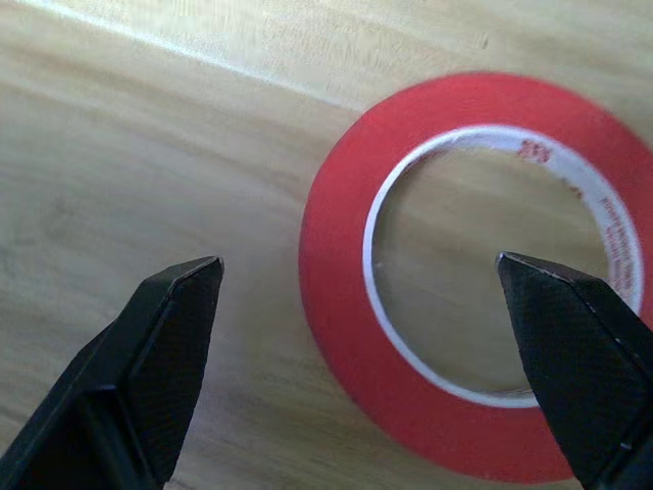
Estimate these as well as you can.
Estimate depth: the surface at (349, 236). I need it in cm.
Relative to the camera, the surface at (349, 236) sits at a depth of 11.9 cm.

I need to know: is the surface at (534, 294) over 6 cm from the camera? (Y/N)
Y

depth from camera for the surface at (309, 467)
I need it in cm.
The depth of the surface at (309, 467) is 10.7 cm.

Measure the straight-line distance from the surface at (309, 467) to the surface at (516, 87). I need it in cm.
A string stretched from the surface at (309, 467) to the surface at (516, 87) would measure 13.5 cm.

